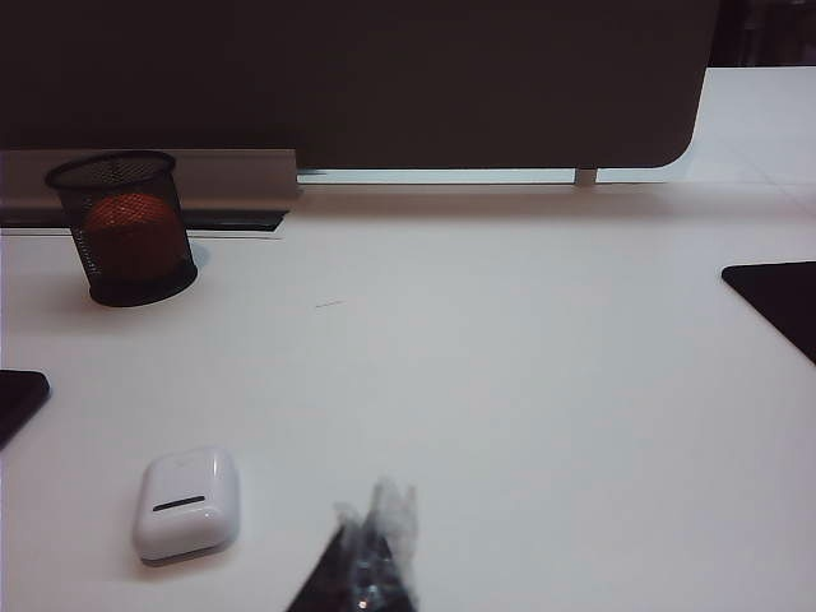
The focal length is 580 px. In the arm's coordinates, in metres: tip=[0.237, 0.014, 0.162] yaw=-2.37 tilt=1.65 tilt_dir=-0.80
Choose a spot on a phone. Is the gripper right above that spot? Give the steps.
Phone: pixel (19, 398)
Spot straight below the gripper: below the image
Error right in the image ~ -0.236 m
Error up in the image ~ 0.210 m
Image right, in the arm's axes = (cos(yaw), sin(yaw)) = (cos(-2.37), sin(-2.37)) = (-0.717, -0.697)
Image up, in the arm's axes = (-sin(yaw), cos(yaw)) = (0.697, -0.717)
Move = error right * image right + error up * image up = -0.236 * (-0.717, -0.697) + 0.210 * (0.697, -0.717) = (0.316, 0.014) m
Target = tip + move = (0.237, 0.014) + (0.316, 0.014) = (0.553, 0.028) m
Distance to move = sqrt(0.316**2 + 0.014**2) = 0.316 m
Lined up (within 0.02 m)? 0.316 >= 0.02, so no
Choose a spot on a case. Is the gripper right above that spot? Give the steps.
Case: pixel (186, 502)
Spot straight below the gripper: below the image
Error right in the image ~ -0.101 m
Error up in the image ~ 0.122 m
Image right, in the arm's axes = (cos(yaw), sin(yaw)) = (cos(-2.37), sin(-2.37)) = (-0.717, -0.697)
Image up, in the arm's axes = (-sin(yaw), cos(yaw)) = (0.697, -0.717)
Move = error right * image right + error up * image up = -0.101 * (-0.717, -0.697) + 0.122 * (0.697, -0.717) = (0.157, -0.017) m
Target = tip + move = (0.237, 0.014) + (0.157, -0.017) = (0.394, -0.003) m
Distance to move = sqrt(0.157**2 + (-0.017)**2) = 0.158 m
Lined up (within 0.02 m)? 0.158 >= 0.02, so no
